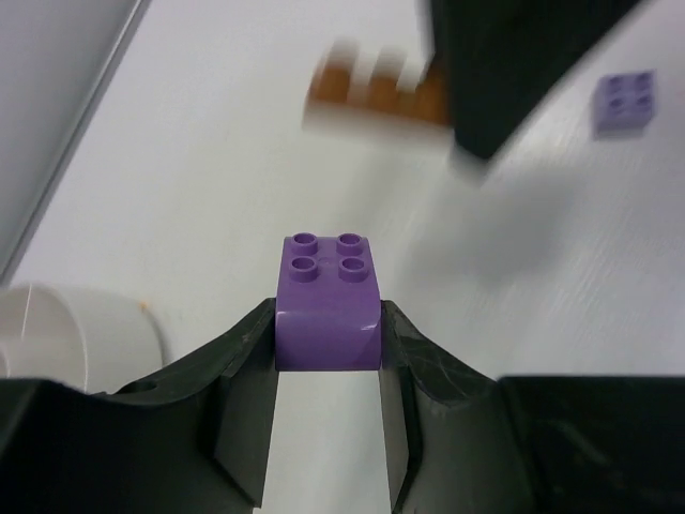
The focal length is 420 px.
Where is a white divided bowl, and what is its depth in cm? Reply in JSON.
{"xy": [89, 339], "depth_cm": 30.2}
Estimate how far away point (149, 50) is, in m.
0.461
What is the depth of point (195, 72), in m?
0.431
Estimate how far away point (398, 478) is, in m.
0.083
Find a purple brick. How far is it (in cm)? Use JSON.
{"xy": [326, 297], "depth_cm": 12.9}
